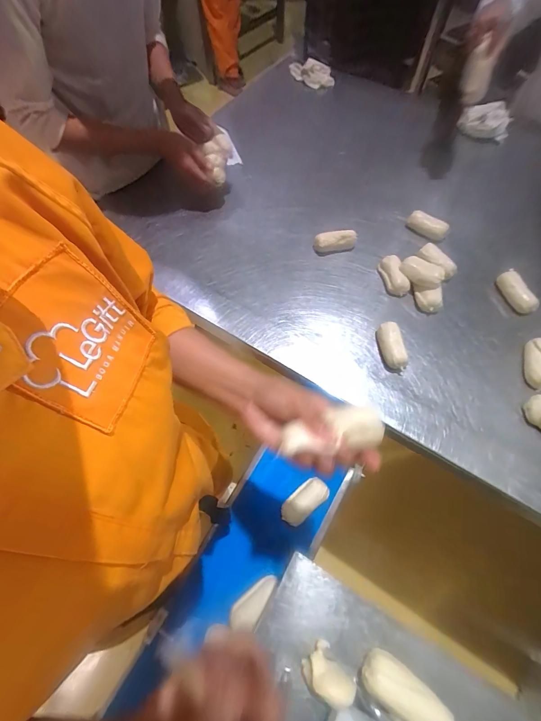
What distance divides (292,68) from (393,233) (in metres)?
0.76

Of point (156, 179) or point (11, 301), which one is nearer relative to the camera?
point (11, 301)

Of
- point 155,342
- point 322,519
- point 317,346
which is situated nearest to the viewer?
point 155,342

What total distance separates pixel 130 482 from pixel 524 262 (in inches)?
43.93

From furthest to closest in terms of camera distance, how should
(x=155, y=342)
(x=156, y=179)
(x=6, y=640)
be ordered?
1. (x=156, y=179)
2. (x=155, y=342)
3. (x=6, y=640)

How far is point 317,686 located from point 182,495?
0.804ft

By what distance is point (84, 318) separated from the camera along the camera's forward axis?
0.20m

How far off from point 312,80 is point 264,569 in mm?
1311

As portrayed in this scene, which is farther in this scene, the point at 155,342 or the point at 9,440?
the point at 155,342

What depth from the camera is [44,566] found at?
163 mm

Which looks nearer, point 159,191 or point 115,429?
point 115,429

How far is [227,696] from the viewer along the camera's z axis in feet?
0.55

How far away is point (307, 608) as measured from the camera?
36.9 cm

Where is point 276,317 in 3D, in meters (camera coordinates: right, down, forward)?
(0.012, -0.087, 0.640)

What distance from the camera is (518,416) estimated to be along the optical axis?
0.54 metres

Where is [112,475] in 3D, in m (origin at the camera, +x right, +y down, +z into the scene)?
(-0.097, 0.070, 0.194)

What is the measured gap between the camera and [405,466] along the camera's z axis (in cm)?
122.6

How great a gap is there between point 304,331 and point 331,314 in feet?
0.22

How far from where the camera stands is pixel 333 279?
26.67 inches

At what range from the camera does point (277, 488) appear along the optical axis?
58.6 centimetres

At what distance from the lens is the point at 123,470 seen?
201mm

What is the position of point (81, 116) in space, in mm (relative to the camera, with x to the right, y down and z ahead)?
(-395, -508, 663)

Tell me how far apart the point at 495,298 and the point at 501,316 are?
0.04m
